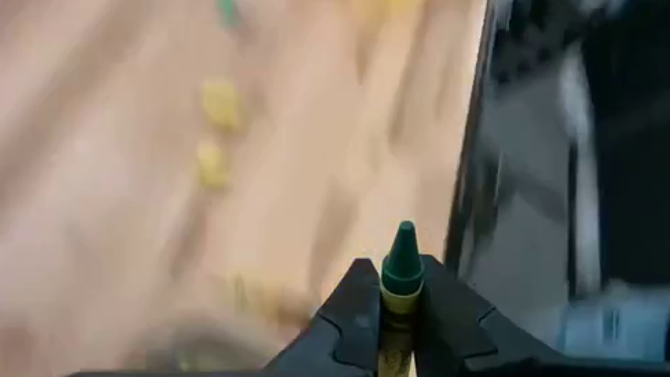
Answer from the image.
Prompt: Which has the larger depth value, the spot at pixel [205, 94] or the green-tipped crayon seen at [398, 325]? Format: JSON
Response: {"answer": "spot at pixel [205, 94]"}

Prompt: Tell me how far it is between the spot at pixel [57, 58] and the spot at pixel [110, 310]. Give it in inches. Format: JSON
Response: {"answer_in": 6.5}

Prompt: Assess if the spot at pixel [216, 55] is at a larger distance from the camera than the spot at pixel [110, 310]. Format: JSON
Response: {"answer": true}

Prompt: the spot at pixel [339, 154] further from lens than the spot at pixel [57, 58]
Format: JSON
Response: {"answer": true}

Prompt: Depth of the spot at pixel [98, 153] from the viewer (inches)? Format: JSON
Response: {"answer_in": 11.4}

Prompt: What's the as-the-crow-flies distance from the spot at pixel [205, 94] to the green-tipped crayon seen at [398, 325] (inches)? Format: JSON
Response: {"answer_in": 11.7}

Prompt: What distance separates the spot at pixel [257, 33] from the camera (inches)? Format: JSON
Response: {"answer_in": 15.3}

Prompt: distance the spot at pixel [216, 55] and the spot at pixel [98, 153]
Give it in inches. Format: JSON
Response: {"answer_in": 4.9}

